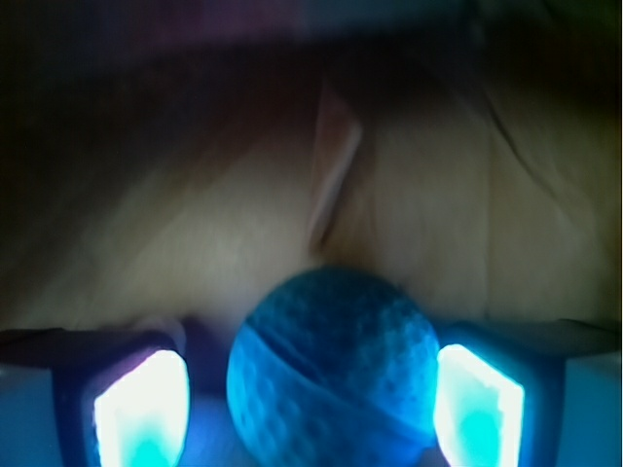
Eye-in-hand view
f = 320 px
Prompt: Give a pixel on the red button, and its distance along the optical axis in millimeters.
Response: I can't answer that: there isn't a red button in the photo.

Prompt: Point to the brown paper wall, then give the depth in millimeters.
Response: (194, 213), 79 mm

